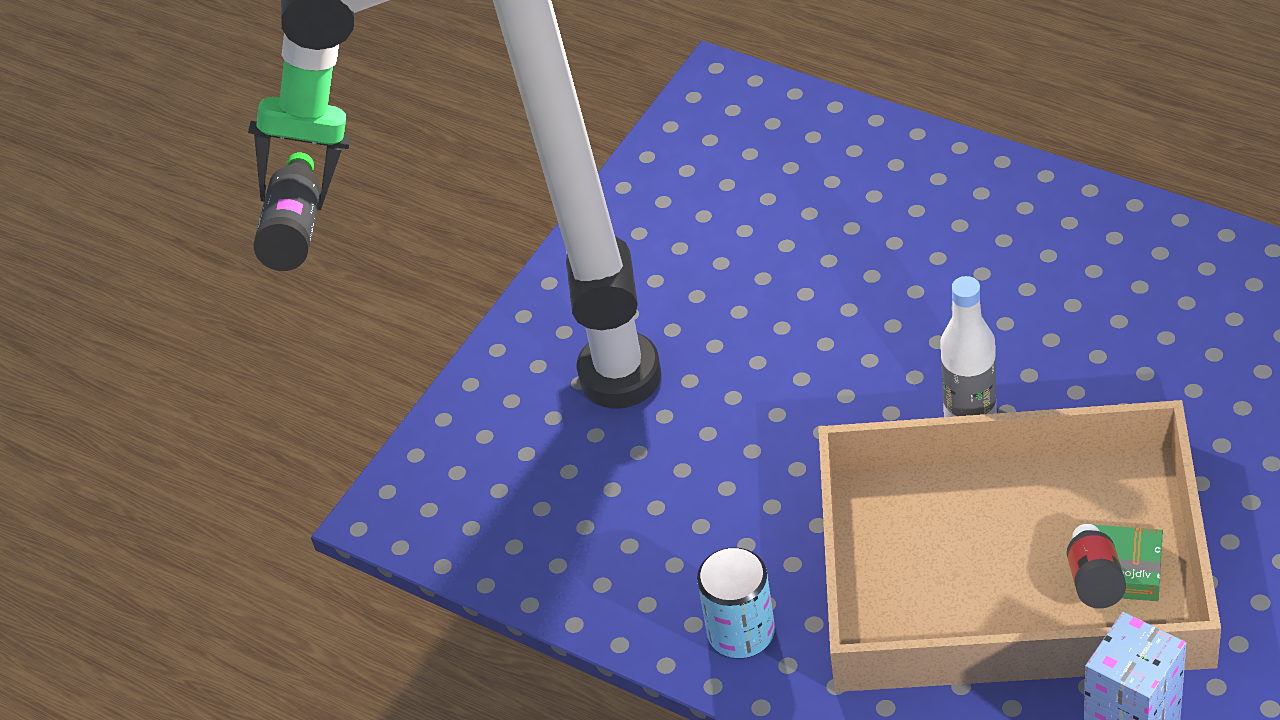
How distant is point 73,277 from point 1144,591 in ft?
6.980

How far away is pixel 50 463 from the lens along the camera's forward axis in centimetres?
393.0

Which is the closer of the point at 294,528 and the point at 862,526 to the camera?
the point at 862,526

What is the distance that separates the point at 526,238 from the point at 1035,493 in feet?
4.860

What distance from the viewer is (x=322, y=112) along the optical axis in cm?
264.4

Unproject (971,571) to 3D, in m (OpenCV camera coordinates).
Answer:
(0.361, 0.231, 2.758)

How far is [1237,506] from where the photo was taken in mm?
2773

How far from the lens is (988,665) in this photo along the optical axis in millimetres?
2644

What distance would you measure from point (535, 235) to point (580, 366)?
1.167 metres

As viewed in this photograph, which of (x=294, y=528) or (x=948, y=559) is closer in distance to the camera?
(x=948, y=559)

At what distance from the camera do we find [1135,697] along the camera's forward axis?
2.416m

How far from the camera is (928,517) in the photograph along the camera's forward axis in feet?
9.221

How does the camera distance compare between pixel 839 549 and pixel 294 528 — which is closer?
pixel 839 549

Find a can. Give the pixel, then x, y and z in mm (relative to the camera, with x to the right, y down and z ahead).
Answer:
[736, 602], at (101, 253, 2643)

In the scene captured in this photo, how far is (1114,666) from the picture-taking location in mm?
2426

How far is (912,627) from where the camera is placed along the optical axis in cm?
272.1

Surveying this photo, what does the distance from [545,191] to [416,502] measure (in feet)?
4.390

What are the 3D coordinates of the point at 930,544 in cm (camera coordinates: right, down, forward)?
(32.0, 20.3, 278.7)
